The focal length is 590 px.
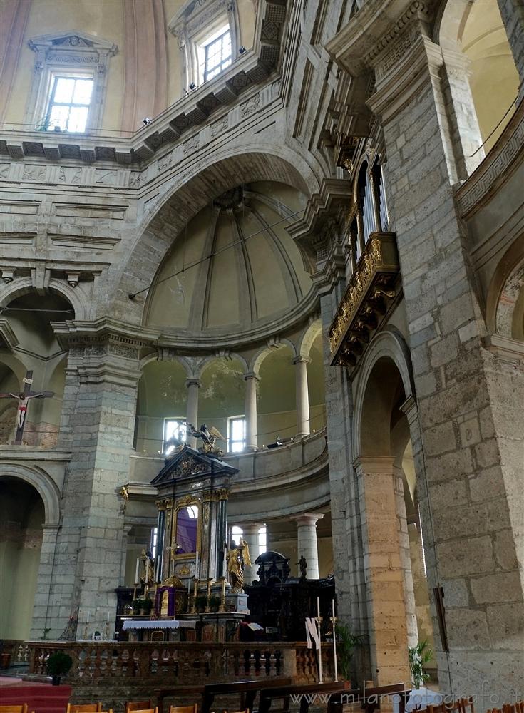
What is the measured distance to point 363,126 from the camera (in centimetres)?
964

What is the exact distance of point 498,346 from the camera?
6066mm

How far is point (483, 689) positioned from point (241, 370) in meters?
16.9

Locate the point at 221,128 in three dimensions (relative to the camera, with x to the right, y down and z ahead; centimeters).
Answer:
(-125, -702, 1828)

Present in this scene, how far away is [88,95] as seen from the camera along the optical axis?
22219mm

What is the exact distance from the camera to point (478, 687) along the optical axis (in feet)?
17.7

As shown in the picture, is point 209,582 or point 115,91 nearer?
point 209,582

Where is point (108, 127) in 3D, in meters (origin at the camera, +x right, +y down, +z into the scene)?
(-5.56, -8.28, 21.41)

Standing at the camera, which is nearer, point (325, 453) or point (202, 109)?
point (325, 453)

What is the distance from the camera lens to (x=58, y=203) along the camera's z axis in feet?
64.3

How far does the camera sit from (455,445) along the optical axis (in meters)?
6.16

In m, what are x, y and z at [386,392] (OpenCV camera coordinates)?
(2.12, 0.61, 10.09)

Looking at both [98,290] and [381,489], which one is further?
[98,290]

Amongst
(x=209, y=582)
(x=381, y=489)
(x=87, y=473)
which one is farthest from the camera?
(x=87, y=473)

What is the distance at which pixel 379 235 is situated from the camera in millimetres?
8062

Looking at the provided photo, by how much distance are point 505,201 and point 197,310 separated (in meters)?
15.7

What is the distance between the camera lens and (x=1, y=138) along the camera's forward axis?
19641 mm

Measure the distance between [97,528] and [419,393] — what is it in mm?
11758

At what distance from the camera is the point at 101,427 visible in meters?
17.1

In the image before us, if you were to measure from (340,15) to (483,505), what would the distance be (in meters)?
9.55

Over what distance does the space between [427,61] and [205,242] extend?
45.1 feet

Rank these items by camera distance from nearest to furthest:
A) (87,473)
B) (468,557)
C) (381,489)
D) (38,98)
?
(468,557), (381,489), (87,473), (38,98)

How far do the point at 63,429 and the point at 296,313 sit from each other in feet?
25.7
